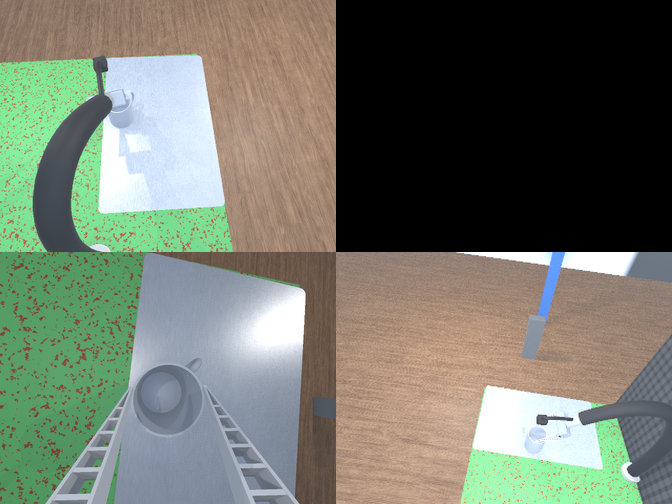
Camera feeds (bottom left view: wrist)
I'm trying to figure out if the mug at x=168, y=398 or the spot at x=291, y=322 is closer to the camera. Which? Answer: mug at x=168, y=398
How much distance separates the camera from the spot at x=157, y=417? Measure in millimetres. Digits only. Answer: 216
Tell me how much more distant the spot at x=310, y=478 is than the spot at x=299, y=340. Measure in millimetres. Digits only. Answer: 774
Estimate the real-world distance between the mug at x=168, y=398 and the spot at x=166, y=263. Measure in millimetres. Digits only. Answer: 291
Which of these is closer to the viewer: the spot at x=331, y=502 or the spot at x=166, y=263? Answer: spot at x=166, y=263
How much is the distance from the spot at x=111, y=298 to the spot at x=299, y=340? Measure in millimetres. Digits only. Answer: 449
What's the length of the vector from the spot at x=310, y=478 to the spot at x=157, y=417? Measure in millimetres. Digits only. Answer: 1710
